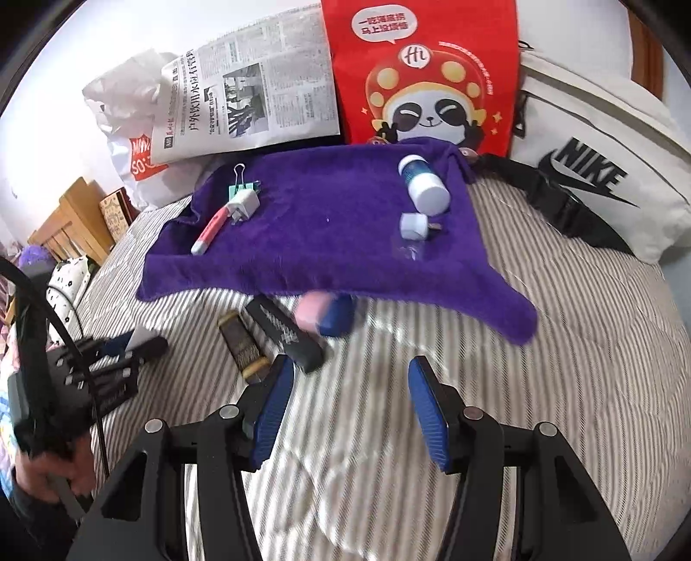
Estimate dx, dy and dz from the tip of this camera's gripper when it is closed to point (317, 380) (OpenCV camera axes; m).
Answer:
(-0.023, 0.021, 0.040)

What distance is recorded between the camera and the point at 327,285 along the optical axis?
19.6 cm

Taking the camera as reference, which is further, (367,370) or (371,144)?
(371,144)

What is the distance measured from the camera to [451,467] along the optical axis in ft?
0.20

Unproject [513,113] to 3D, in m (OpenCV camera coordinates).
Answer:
(0.203, -0.225, 0.229)

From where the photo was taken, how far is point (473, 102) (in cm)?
23.3

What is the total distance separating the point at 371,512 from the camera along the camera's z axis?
11.3 centimetres

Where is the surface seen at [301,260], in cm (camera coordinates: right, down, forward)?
(-3.5, -2.3, 18.7)

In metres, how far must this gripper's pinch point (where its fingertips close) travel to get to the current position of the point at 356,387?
0.04

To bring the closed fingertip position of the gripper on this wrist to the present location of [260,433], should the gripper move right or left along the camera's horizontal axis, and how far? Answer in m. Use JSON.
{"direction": "left", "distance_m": 0.029}

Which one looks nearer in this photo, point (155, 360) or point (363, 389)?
point (363, 389)

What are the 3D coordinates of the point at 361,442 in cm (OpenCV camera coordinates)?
(0.6, 8.9, 14.1)

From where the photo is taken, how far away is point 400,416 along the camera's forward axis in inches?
5.83

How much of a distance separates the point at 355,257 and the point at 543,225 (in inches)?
8.77

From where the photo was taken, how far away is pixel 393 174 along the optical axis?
0.978 feet

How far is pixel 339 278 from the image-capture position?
18.9cm

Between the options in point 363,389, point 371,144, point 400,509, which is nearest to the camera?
point 400,509

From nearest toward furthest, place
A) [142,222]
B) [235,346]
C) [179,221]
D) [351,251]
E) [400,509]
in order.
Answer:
[400,509], [235,346], [351,251], [179,221], [142,222]

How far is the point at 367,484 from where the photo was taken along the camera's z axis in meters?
0.12

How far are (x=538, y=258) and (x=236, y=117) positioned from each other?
40.1 cm

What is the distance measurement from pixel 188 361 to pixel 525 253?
31.9 centimetres

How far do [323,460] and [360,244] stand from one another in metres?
0.18

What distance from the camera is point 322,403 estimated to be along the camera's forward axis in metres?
0.16

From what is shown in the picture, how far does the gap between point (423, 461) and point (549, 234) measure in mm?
252

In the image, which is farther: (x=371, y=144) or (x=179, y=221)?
(x=371, y=144)

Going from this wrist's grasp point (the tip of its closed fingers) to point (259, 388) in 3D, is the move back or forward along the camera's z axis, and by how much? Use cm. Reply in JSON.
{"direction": "back", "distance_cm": 4.1}

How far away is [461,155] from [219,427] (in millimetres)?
324
